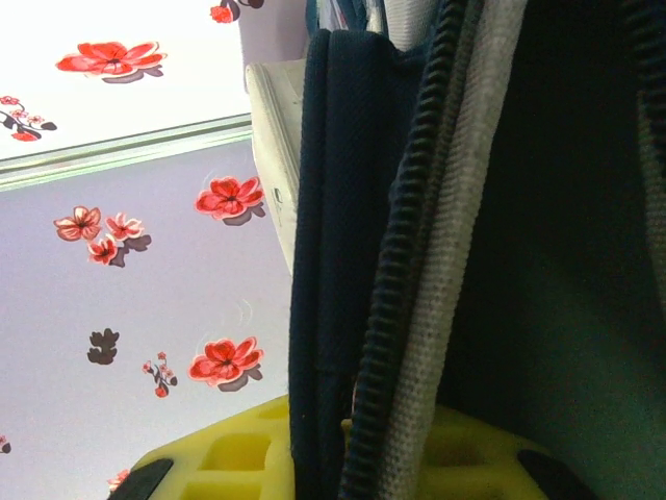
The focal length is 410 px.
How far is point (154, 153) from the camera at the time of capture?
0.674 metres

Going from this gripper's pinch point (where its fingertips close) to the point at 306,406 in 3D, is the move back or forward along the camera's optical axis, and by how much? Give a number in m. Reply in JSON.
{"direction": "back", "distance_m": 0.026}

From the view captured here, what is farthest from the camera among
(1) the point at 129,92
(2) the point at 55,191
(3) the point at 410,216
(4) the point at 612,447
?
(2) the point at 55,191

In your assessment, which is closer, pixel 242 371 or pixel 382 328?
pixel 382 328

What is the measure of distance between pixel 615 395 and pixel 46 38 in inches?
21.30

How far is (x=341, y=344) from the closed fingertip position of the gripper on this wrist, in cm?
3.3

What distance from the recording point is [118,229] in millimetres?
657

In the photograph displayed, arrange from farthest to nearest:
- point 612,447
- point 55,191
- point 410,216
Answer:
point 55,191 > point 612,447 > point 410,216

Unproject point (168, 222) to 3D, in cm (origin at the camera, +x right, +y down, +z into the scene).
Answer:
(-28.0, -4.7, 67.5)

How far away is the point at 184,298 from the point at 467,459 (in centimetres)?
65.8

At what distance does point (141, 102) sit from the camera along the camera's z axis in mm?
566

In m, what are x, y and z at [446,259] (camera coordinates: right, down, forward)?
(0.017, 0.001, 0.061)

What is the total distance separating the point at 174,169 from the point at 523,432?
696 millimetres

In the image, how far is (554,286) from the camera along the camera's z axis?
0.284 ft

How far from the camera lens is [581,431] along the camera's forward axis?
8.7 centimetres

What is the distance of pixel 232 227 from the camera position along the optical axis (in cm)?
69.6

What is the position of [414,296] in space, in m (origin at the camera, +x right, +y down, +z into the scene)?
(0.012, 0.007, 0.063)

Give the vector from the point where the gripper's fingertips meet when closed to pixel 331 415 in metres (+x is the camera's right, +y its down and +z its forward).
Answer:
(-0.002, -0.010, -0.027)

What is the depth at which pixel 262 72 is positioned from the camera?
0.415 meters

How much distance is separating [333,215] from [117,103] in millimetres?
602

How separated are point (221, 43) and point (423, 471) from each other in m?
0.541

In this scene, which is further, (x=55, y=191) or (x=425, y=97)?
(x=55, y=191)

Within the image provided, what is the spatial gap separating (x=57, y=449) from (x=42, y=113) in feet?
1.591

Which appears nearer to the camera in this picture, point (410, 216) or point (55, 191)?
point (410, 216)

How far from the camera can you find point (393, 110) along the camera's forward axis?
74 millimetres

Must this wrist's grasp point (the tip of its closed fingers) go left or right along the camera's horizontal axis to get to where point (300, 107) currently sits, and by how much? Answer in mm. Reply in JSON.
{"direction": "left", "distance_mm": 37}

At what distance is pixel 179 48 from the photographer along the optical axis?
1.578ft
